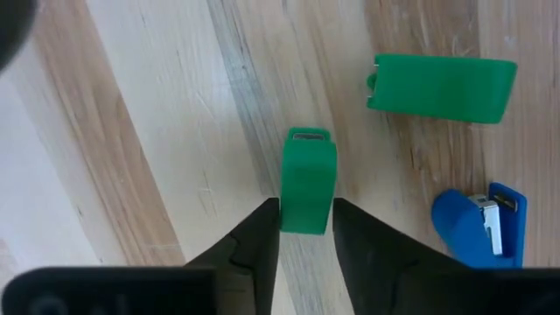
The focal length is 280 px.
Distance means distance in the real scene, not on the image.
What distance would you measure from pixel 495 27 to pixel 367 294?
9.8 cm

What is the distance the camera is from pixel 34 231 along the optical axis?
0.134m

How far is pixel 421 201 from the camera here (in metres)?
0.115

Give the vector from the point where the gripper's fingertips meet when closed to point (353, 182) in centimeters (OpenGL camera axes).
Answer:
(1.9, 1.0, -0.5)

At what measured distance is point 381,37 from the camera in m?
0.098

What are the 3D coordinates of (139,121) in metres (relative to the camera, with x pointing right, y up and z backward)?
(-0.058, 0.016, -0.114)

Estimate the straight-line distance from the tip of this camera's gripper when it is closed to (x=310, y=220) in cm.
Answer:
0.5

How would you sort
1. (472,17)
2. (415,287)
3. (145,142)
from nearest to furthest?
1. (415,287)
2. (472,17)
3. (145,142)

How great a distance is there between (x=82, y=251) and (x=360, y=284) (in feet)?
0.437

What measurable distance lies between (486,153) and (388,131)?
0.128 feet

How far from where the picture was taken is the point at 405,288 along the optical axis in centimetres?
5.6

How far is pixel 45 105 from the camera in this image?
4.54 inches

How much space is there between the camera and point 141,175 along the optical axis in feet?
0.397

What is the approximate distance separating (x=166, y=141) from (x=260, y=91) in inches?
1.73

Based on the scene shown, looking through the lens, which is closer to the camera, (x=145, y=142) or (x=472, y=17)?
(x=472, y=17)

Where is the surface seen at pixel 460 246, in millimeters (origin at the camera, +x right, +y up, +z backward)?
(66, -32, -103)

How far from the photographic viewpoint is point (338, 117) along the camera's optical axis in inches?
4.25

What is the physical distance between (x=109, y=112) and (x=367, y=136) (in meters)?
0.103

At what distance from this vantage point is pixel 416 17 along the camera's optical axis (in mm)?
97

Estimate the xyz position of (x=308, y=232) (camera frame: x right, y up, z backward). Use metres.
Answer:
(0.010, -0.028, -0.109)

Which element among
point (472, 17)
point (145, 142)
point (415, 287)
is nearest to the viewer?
point (415, 287)

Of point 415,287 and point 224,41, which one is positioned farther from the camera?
point 224,41

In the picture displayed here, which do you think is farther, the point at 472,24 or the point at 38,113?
the point at 38,113

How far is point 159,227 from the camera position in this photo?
0.422 feet

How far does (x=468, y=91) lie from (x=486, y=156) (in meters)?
0.041

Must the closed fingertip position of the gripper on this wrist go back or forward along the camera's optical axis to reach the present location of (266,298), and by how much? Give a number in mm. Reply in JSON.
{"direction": "back", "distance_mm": 36}

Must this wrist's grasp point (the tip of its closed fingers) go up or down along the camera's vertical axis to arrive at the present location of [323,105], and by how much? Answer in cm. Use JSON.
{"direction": "up", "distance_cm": 4.0}
